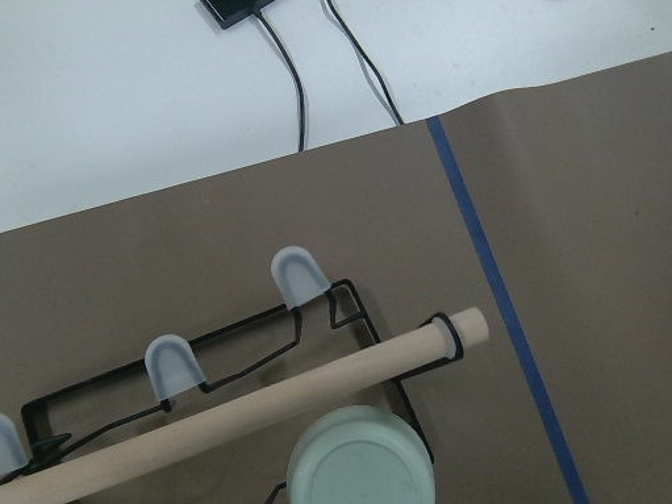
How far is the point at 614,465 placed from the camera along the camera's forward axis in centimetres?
40.8

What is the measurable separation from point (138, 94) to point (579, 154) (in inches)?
15.20

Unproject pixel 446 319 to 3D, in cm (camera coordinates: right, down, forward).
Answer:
(4.3, 2.6, 23.9)

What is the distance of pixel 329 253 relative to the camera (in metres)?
0.433

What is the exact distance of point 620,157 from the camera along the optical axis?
471mm

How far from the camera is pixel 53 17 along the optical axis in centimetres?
58.4

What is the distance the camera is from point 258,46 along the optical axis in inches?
23.33

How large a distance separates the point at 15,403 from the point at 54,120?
28.0 cm

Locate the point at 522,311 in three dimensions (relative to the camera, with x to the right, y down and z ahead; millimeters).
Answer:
(130, 42, 432)

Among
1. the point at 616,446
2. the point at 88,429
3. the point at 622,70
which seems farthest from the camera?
the point at 622,70

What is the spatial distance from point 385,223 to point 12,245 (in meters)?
0.263

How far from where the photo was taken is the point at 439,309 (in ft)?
1.404

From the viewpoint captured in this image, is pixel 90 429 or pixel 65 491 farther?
pixel 90 429

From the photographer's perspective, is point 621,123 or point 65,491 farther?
point 621,123

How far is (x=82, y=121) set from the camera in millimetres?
556

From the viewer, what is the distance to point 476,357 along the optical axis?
42.1cm

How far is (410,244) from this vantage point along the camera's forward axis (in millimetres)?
440

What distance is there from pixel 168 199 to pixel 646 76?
37.8 centimetres

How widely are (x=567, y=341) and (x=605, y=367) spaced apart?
0.031 m

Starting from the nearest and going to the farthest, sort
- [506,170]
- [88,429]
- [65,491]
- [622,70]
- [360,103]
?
[65,491], [88,429], [506,170], [622,70], [360,103]

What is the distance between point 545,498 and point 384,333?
0.486ft

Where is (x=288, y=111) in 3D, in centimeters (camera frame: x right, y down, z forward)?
(-4.4, -13.1, 57.5)

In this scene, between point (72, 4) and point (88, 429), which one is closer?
point (88, 429)
